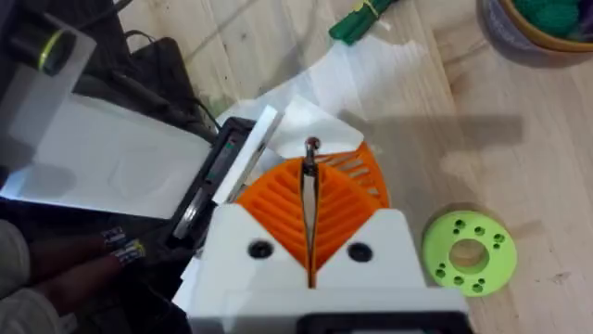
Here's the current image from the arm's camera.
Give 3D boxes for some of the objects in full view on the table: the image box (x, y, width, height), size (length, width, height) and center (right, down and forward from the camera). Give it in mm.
- lime green plastic ring: [423, 211, 94, 86], [90, 83, 24], [180, 89, 356] mm

